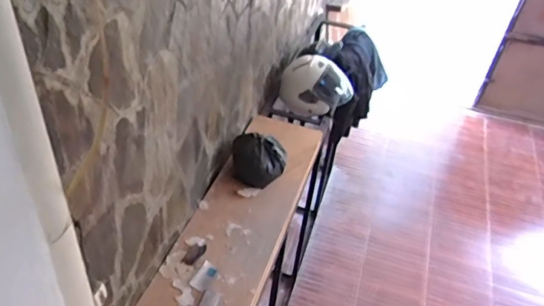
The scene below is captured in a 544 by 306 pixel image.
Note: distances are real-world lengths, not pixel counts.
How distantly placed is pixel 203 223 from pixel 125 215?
47.5cm

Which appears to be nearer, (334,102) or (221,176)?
(221,176)

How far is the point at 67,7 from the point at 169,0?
352 mm

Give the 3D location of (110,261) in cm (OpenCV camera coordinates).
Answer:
(-37.8, 25.3, 114.8)

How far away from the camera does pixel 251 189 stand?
5.727 feet

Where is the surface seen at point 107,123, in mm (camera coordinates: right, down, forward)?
(-320, -57, 954)

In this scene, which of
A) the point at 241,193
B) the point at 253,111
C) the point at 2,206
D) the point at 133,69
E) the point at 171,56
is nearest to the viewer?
the point at 2,206

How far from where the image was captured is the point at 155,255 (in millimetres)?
1415

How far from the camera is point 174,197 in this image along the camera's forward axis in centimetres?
143.3

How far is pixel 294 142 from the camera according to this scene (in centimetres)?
198.9

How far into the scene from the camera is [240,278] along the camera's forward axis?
1.46 meters

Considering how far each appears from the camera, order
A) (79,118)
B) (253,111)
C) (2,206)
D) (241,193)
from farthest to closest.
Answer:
1. (253,111)
2. (241,193)
3. (79,118)
4. (2,206)

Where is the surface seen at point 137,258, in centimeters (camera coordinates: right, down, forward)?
(-34.9, 27.4, 127.2)

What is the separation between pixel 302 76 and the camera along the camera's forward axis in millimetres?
2250

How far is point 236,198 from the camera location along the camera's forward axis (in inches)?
67.35

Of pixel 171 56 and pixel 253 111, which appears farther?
pixel 253 111

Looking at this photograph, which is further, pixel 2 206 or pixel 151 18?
pixel 151 18

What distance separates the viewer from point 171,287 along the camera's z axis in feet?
4.61

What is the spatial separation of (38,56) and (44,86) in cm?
4.8

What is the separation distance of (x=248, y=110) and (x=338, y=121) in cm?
93.4

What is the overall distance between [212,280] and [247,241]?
0.650 feet

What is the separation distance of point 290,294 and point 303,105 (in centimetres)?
114.7

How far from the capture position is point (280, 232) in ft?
5.44
